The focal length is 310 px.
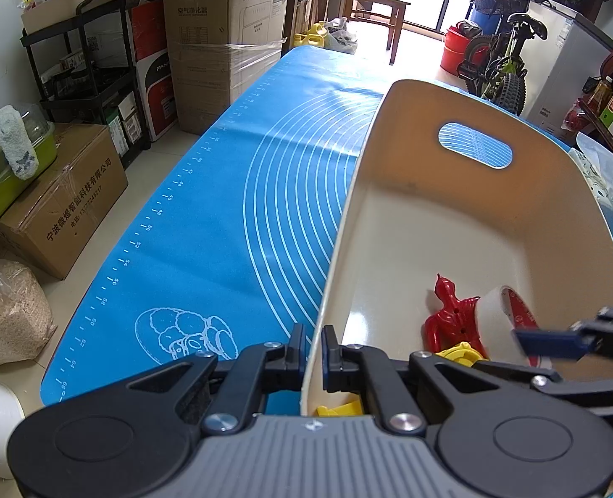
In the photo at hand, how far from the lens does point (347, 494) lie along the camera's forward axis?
0.039 m

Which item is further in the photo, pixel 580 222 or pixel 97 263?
pixel 97 263

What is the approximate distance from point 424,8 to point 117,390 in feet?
11.530

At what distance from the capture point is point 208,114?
100.8cm

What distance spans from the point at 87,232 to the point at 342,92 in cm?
80.4

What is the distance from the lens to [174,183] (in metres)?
0.306

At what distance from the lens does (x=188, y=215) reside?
0.283m

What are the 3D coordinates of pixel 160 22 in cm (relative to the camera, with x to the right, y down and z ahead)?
(-48.2, -74.0, 74.2)

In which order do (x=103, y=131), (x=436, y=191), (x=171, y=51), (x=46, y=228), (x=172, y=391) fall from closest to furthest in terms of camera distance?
(x=172, y=391) < (x=436, y=191) < (x=46, y=228) < (x=103, y=131) < (x=171, y=51)

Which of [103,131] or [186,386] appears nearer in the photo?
[186,386]

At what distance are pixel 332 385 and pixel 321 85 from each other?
478mm

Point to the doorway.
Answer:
[415, 6]

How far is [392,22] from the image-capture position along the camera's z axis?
1587 millimetres

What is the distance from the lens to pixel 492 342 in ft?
0.590

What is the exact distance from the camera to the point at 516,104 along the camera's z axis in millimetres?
568

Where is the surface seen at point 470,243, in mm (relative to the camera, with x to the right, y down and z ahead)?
(170, -6, 294)

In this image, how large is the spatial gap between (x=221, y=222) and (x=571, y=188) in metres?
0.341

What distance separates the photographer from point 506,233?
0.304 metres
